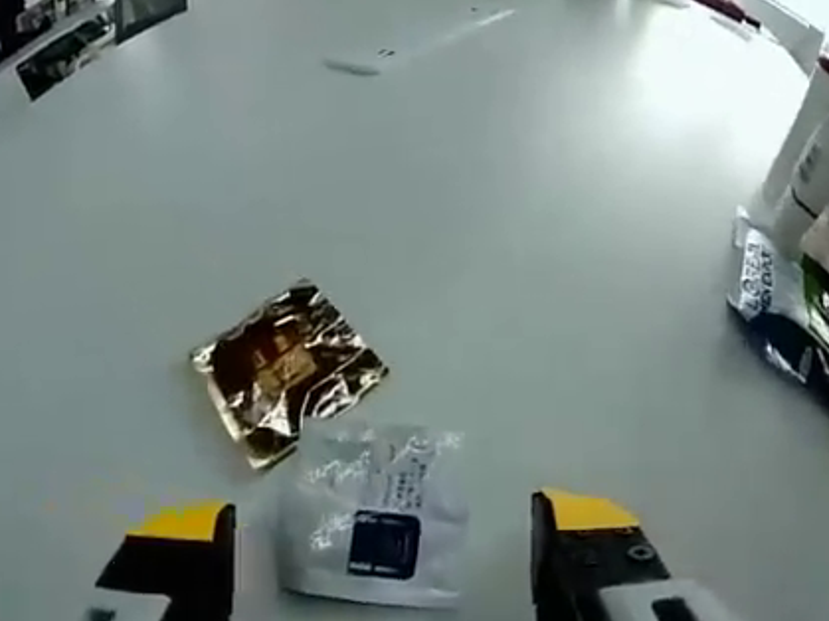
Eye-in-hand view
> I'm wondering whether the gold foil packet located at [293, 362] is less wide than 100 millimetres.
Yes.
